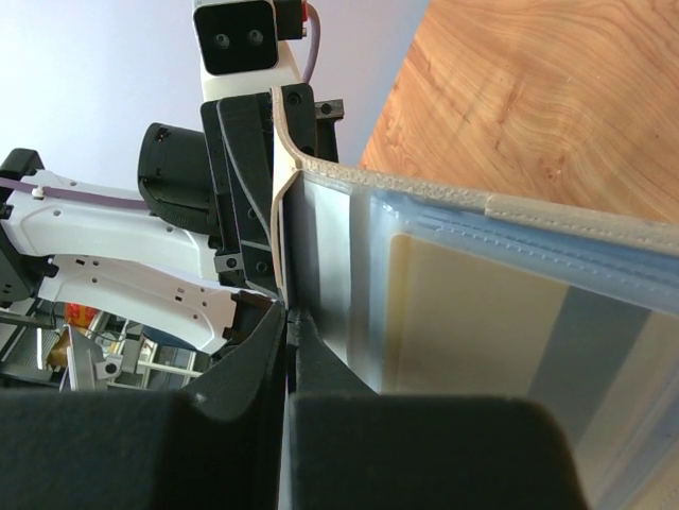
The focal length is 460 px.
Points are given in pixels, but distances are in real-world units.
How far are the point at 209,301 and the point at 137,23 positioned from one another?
1.359ft

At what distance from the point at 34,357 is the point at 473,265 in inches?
195.68

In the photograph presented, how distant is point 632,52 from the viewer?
0.828ft

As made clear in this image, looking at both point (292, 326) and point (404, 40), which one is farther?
point (404, 40)

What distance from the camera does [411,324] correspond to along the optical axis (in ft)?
0.405

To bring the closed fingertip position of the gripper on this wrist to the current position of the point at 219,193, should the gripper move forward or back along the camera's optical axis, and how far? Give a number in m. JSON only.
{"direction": "forward", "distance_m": 0.105}

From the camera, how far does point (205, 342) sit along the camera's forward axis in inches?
19.62

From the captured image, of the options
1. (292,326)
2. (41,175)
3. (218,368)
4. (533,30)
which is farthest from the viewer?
(41,175)

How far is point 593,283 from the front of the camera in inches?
3.65

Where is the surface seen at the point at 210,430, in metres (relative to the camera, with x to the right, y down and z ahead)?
(-0.012, 0.017, 0.043)

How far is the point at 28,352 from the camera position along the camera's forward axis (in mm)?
4044

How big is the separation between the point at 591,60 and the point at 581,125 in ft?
0.141

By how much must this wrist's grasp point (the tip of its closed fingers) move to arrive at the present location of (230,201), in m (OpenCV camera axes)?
(-0.046, -0.049, 0.107)

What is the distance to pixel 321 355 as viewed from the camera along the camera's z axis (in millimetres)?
96

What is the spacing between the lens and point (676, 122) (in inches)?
8.58

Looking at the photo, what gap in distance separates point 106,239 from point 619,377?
373 millimetres

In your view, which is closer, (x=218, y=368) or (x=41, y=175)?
(x=218, y=368)

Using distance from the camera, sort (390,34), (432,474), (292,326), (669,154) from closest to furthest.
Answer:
(432,474) < (292,326) < (669,154) < (390,34)

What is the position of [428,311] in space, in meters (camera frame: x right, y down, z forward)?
(0.022, 0.015, 0.119)

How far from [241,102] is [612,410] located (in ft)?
0.671

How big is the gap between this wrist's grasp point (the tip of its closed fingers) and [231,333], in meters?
0.377

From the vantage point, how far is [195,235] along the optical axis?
362 millimetres

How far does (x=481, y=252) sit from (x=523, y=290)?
0.041 feet

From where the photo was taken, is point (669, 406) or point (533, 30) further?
point (533, 30)

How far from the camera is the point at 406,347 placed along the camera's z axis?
0.128 m

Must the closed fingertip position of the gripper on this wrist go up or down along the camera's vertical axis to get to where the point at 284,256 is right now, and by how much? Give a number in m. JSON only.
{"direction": "up", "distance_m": 0.018}

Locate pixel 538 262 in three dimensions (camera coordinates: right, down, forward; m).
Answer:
(0.041, 0.002, 0.097)
